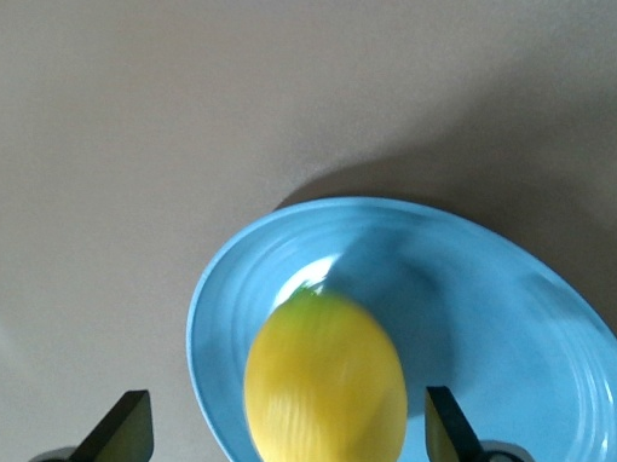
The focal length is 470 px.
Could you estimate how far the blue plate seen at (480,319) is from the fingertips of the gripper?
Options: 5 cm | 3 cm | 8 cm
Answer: 8 cm
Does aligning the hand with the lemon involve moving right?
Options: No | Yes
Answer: Yes
